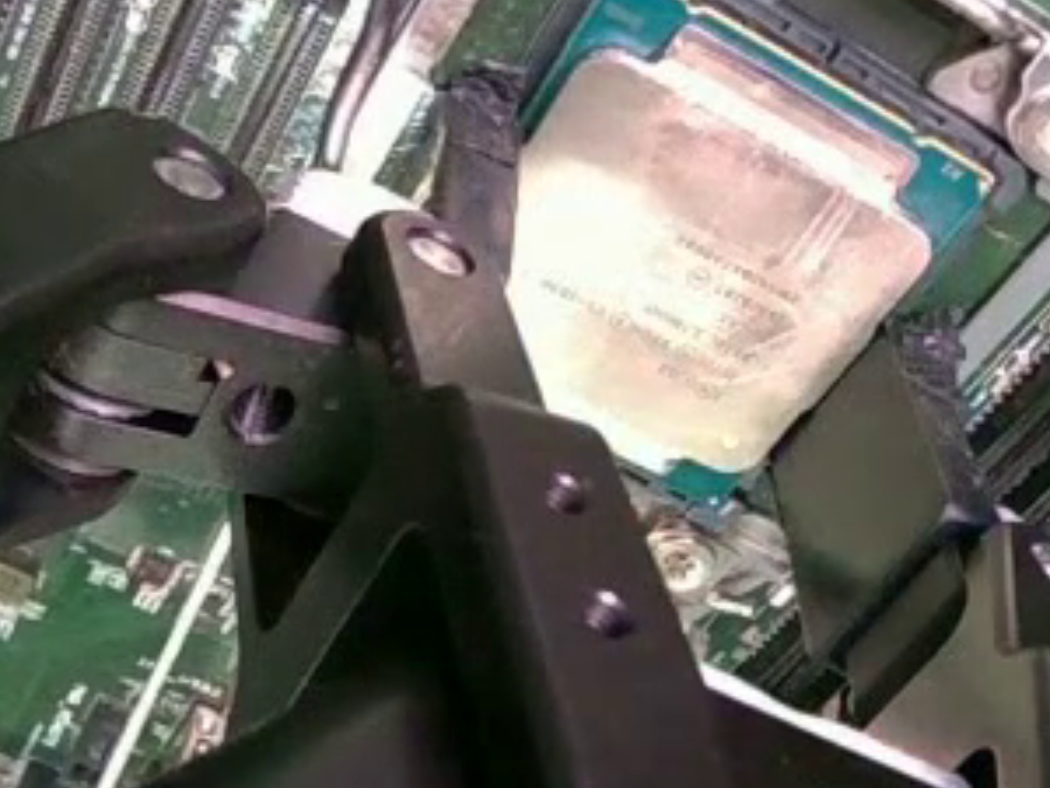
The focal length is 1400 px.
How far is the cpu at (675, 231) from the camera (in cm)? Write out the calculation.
Actual span ≈ 4.2 cm
Endpoints: (526, 142), (859, 342)
Span in pixels = √((859 − 526)² + (342 − 142)²) = 388 px
Depth = focal length × actual span ÷ span in pixels = 1400 × 4.2 ÷ 388 = 15.2 cm
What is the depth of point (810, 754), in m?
0.087
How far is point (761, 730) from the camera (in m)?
0.086
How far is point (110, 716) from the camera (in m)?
0.206
